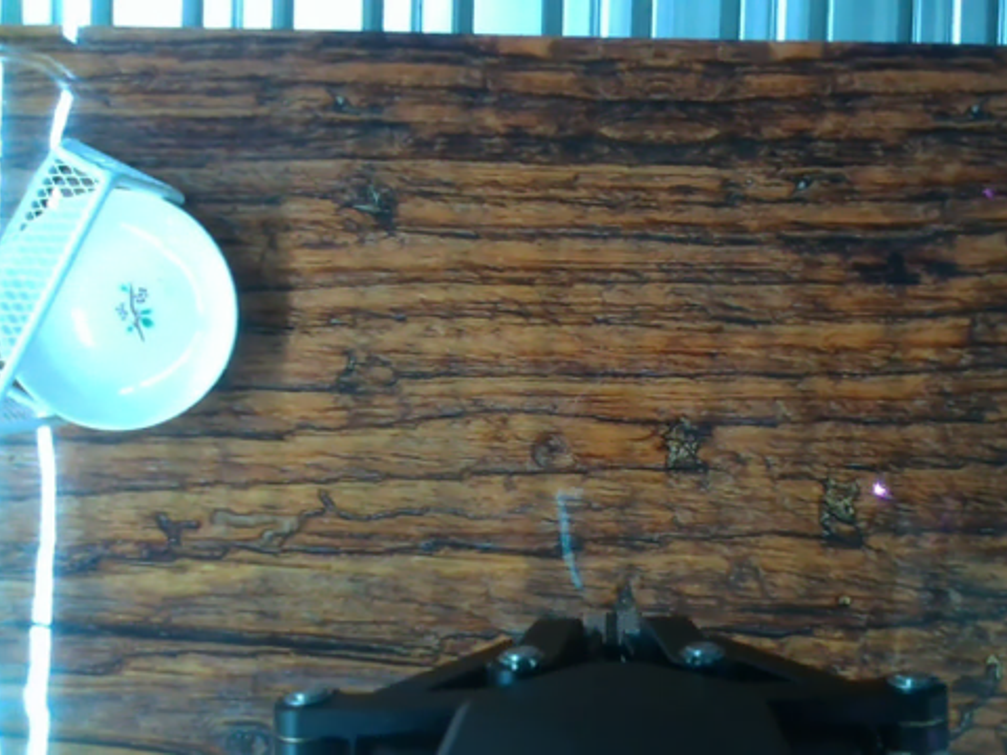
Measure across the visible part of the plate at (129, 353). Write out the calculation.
True span ≈ 9.8 cm
Edges: (88, 427), (197, 223)
Span in pixels = √((197 - 88)² + (427 - 223)²) = 231 px
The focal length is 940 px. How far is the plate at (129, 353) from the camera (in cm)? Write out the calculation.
Depth = focal length · true span / span in pixels = 940 · 9.8 / 231 = 39.9 cm
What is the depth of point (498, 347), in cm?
43.0
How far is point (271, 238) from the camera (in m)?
0.427
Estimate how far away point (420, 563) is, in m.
0.431
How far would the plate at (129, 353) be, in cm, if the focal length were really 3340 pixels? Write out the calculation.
Depth = focal length · true span / span in pixels = 3340 · 9.8 / 231 = 141.7 cm
